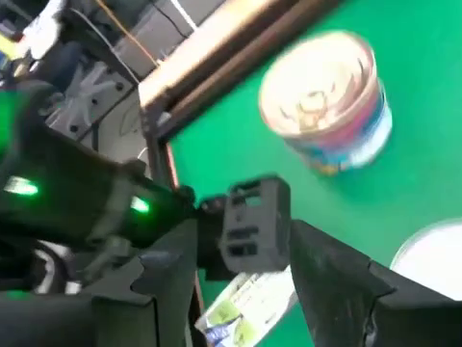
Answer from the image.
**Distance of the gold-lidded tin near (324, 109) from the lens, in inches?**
Maybe 8.5 inches.

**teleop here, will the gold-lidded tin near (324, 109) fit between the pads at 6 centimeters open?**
no

